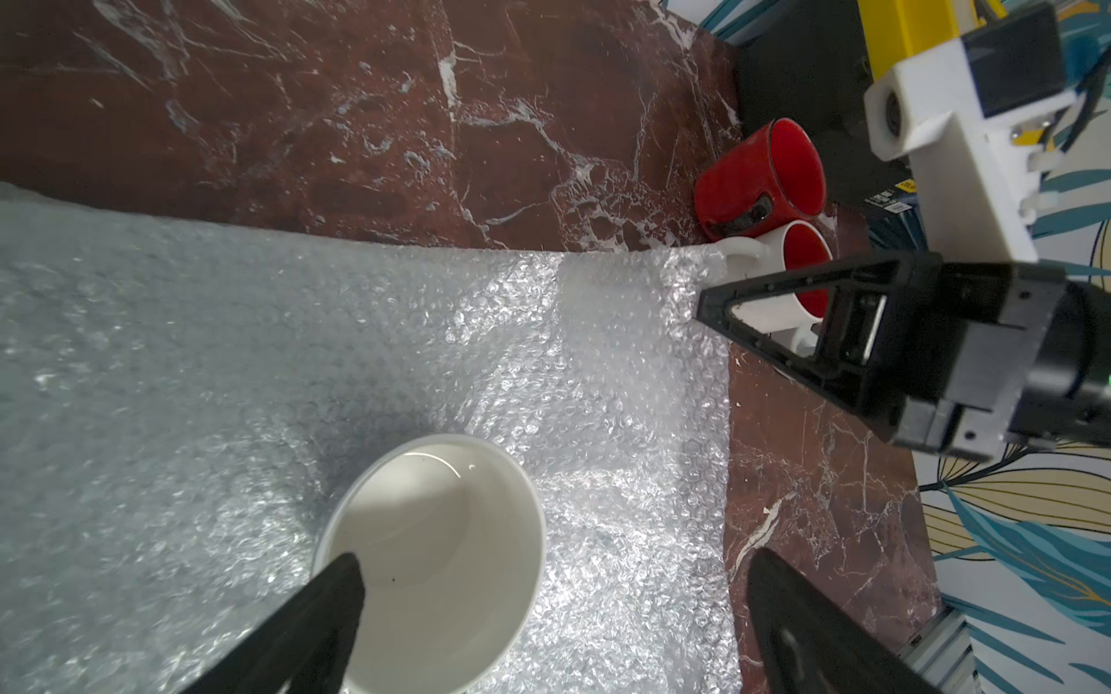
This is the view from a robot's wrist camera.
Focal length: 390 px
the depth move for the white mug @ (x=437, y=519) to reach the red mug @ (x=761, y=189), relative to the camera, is farther
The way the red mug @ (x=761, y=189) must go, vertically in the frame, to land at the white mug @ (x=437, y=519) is down.
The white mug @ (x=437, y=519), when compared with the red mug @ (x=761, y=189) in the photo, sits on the left.
